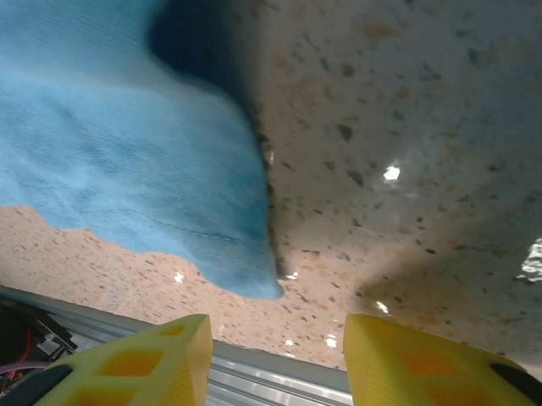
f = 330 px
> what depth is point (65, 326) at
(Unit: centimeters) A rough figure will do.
I'd say 36 cm.
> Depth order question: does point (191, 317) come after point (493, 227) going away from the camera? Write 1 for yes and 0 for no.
1
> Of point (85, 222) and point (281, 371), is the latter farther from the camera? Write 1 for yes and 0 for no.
1
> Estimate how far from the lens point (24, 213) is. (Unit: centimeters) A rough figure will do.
That's 18 cm.
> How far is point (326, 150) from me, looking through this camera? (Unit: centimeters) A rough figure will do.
Depth: 7 cm.
